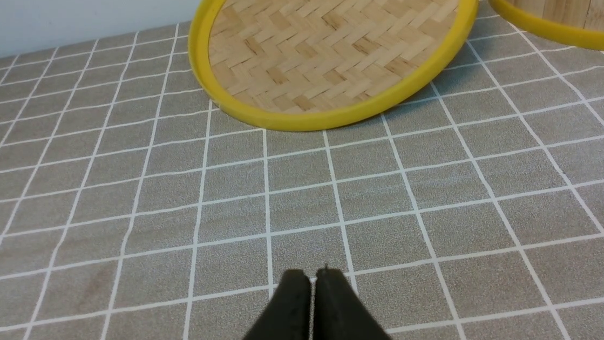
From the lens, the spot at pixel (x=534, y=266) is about 26 centimetres away.
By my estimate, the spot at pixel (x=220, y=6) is 47 centimetres from the camera.
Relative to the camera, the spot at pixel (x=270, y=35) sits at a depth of 45 centimetres.
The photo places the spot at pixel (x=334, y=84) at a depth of 40 centimetres.
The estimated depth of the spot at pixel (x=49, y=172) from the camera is 39 centimetres.
